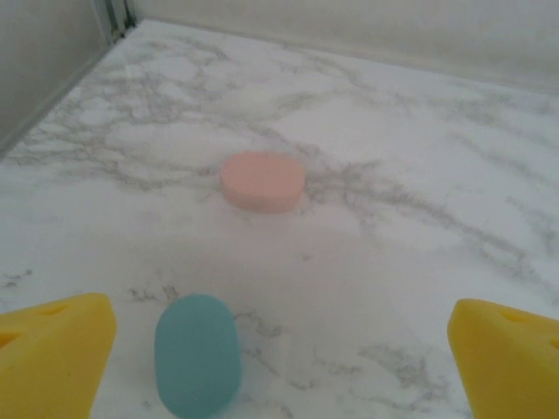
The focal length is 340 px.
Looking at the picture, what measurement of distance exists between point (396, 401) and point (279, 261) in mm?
103

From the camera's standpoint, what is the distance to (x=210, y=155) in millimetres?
281

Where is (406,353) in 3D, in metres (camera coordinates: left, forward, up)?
(-0.075, 0.197, -0.083)

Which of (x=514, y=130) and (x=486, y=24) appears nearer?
(x=514, y=130)

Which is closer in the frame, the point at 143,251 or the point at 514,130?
the point at 143,251

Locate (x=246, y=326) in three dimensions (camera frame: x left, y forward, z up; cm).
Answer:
(1.8, 19.9, -6.8)

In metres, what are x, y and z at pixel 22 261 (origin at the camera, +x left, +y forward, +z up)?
(0.159, 0.211, -0.033)

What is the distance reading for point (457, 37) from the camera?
1.305 ft

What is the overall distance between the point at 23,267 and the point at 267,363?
161 mm

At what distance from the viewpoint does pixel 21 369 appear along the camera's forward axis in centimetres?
6.1

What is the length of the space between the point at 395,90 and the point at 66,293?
0.347 meters

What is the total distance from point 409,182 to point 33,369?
27.2 centimetres

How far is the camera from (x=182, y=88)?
33.4cm

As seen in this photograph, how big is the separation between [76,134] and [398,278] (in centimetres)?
27.6

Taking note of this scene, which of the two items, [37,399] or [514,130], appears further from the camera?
[514,130]

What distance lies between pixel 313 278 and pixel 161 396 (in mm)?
110

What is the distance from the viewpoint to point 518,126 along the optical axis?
34.3cm

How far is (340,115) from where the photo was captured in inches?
12.92

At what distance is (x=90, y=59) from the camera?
42.9cm

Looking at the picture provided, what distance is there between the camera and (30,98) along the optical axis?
1.162 ft

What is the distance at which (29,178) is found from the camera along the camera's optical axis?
0.251m

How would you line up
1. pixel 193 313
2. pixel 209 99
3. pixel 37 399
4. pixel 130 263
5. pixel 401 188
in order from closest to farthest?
pixel 37 399, pixel 193 313, pixel 130 263, pixel 401 188, pixel 209 99

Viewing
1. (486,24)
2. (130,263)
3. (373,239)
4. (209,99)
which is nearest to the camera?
(130,263)
